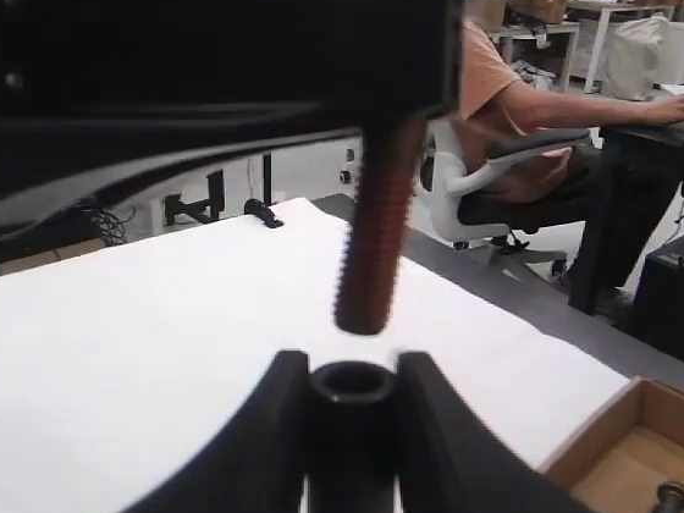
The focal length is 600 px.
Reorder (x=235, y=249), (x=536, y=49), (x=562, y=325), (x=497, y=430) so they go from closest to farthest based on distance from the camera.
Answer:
(x=497, y=430) → (x=562, y=325) → (x=235, y=249) → (x=536, y=49)

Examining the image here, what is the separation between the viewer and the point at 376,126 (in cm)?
8.4

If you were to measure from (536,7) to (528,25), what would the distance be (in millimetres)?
124

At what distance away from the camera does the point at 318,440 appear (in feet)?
0.341

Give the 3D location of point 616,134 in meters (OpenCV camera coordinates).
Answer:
(0.598, -0.265, 1.288)

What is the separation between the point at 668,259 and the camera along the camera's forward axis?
1.528 m

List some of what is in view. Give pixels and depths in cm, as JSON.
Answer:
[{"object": "cardboard box", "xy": [640, 447], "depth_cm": 45.8}, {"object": "black sleeve", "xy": [351, 408], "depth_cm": 10.2}]

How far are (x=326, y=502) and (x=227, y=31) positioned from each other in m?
0.080

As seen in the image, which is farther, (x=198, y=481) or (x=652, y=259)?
(x=652, y=259)

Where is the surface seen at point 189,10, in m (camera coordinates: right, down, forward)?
(-0.021, -0.034, 0.081)

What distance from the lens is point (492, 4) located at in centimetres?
333.1

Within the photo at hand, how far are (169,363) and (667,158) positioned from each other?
1.115 m

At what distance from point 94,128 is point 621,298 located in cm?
193.3

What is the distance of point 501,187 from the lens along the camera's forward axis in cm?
160.6

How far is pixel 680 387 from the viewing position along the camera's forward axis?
1.731 feet

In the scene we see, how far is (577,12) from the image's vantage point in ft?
13.739

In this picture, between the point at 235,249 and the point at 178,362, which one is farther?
the point at 235,249

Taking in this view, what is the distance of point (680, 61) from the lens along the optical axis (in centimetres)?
424.3
